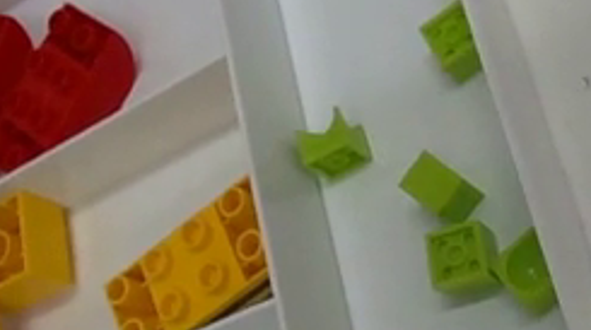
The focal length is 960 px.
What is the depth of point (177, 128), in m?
0.309
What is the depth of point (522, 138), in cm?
25.4
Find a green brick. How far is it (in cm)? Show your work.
Location: (432, 181)
Endpoints: (410, 166), (471, 213)
Apparent size = √((471 − 410)² + (213 − 166)²) = 77 px
Actual size ≈ 2.1 cm
Depth = focal length × actual size / apparent size = 960 × 2.1 / 77 = 26.2 cm
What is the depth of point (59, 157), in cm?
31.0
